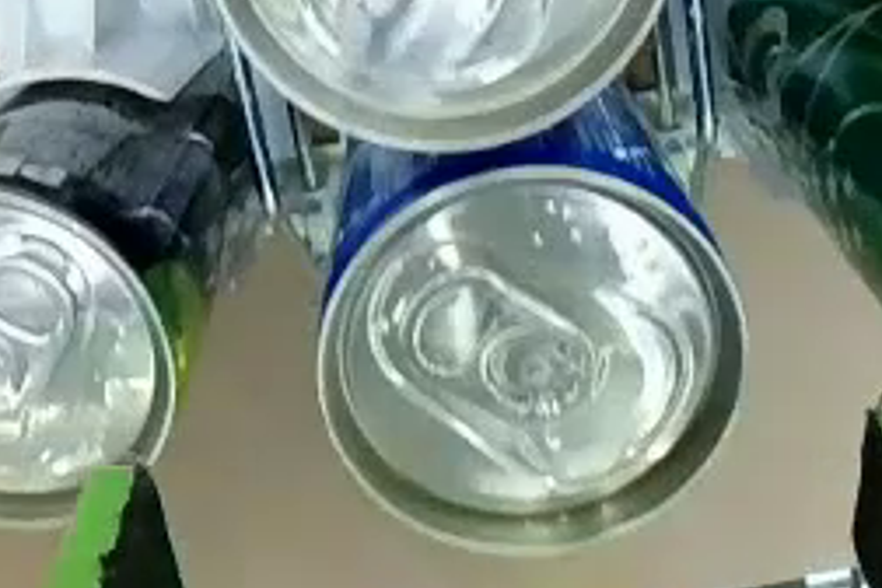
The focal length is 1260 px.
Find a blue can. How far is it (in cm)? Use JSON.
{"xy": [526, 348], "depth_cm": 14.7}
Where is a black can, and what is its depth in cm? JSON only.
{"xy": [1, 348], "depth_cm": 16.3}
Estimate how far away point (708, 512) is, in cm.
32.1
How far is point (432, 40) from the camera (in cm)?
13.4
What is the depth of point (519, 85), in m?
0.14
